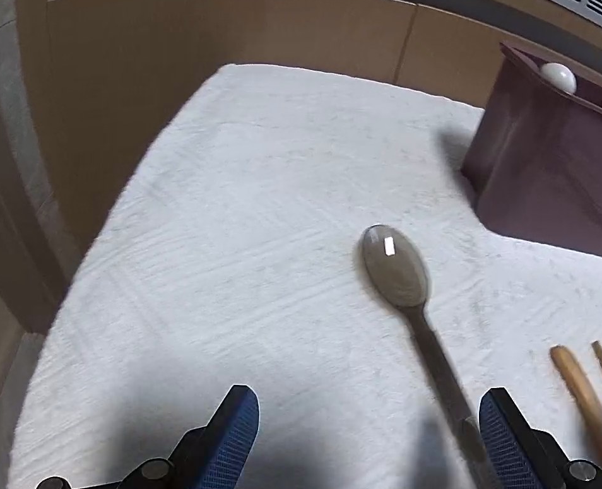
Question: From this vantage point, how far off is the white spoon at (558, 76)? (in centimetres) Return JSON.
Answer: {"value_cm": 15.5}

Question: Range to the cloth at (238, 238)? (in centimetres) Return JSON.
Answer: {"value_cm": 19.9}

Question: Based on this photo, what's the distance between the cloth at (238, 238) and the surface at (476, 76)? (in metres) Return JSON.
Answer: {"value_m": 0.322}

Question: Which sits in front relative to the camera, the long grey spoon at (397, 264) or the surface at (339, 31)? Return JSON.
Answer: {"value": "long grey spoon at (397, 264)"}

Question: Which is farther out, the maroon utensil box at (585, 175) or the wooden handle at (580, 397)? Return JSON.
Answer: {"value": "maroon utensil box"}

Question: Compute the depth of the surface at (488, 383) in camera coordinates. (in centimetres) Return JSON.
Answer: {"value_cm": 15.1}

